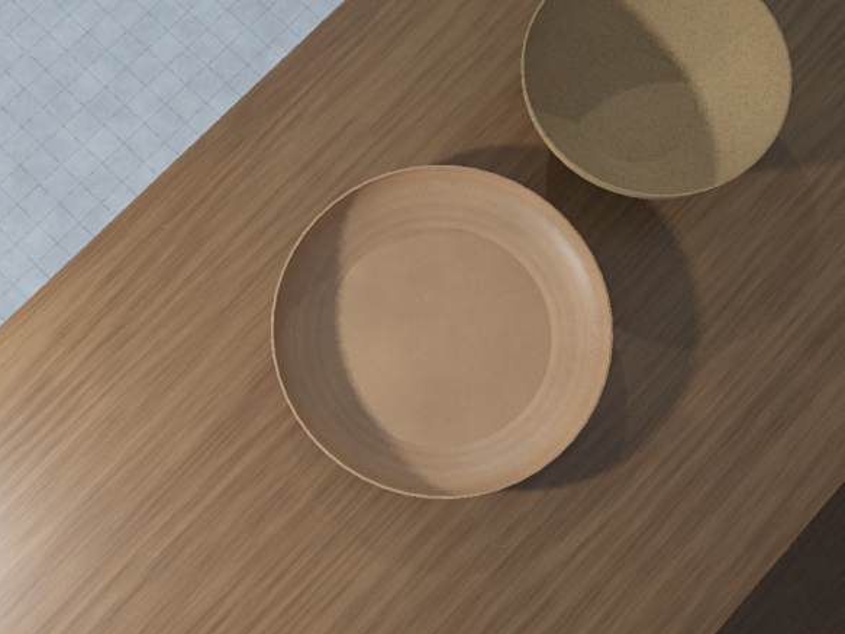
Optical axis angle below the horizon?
76°

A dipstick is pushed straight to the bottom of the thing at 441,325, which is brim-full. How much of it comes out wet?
0.03 meters

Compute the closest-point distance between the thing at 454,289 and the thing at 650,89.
0.03 meters

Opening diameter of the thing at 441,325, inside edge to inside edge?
0.24 meters

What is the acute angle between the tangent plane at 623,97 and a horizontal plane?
0°

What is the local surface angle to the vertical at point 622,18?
50°

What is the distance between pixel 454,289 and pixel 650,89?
0.22 meters

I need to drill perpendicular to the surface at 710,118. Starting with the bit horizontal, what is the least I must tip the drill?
54°

